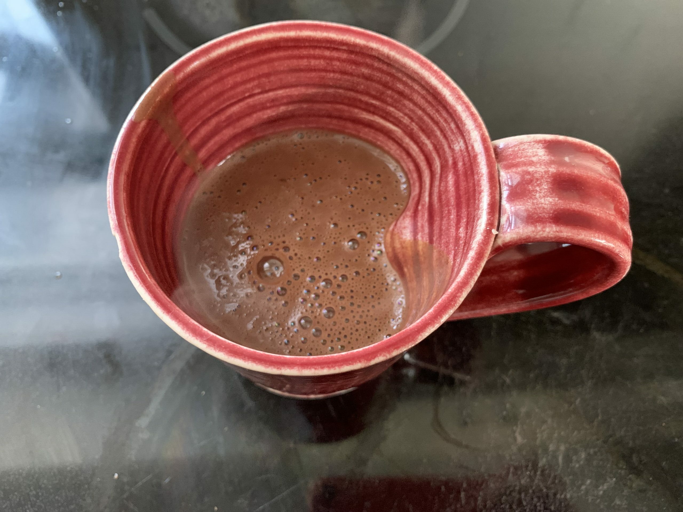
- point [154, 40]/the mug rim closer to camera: mug rim
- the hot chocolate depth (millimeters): 177
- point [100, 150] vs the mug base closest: mug base
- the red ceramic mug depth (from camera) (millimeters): 162
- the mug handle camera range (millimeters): 130
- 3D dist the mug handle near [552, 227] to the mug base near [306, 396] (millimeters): 85
